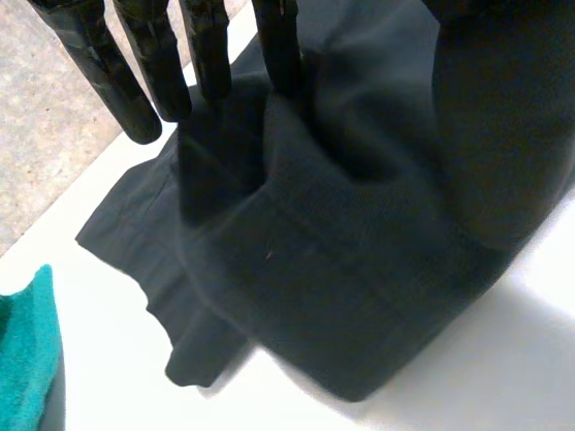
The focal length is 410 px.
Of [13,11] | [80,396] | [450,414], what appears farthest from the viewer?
[13,11]

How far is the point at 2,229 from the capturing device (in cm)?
53.4

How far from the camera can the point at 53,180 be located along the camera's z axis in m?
0.552

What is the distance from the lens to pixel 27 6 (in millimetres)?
481

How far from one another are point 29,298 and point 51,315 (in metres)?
0.056

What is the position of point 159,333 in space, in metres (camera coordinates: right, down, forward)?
(-0.076, 0.070, 0.240)

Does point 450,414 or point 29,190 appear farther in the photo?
point 29,190

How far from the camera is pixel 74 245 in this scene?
0.397 meters

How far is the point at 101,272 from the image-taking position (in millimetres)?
323

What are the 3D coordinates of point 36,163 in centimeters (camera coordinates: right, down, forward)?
(-33.8, -7.0, 53.5)

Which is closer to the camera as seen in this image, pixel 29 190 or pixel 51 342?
pixel 51 342

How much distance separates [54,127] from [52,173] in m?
0.062

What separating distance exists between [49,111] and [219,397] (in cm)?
49.4

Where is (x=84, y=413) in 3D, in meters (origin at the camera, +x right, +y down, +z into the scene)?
(-0.112, 0.110, 0.222)

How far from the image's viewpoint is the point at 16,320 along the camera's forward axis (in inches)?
13.19

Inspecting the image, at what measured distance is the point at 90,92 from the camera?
1.797 feet

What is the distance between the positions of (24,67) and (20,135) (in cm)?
8.6

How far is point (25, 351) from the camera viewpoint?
0.957ft

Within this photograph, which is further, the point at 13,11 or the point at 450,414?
the point at 13,11

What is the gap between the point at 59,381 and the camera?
0.826 feet

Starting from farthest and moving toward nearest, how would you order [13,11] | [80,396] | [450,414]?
[13,11], [80,396], [450,414]

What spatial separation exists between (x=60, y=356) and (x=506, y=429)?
10.41 inches

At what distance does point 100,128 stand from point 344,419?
54.2cm
